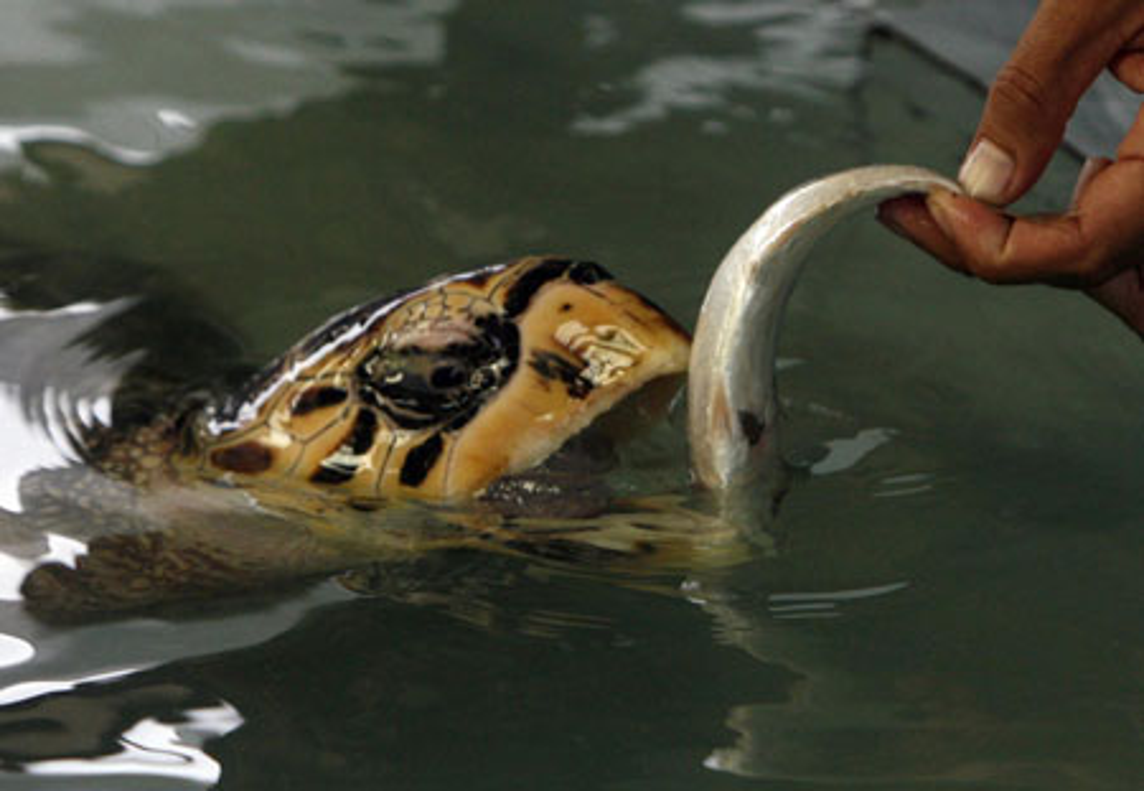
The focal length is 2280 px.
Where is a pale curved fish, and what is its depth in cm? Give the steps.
Location: (761, 316)
Opposite edges: (695, 476), (842, 171)
Span in the image = √((842 − 695)² + (476 − 171)²) = 339 px
True span ≈ 8.0 cm
Distance from the camera = focal length × true span / span in the image = 2280 × 8.0 / 339 = 53.8 cm
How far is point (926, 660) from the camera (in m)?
0.534
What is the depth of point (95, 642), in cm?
54.9
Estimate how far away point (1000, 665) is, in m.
0.534
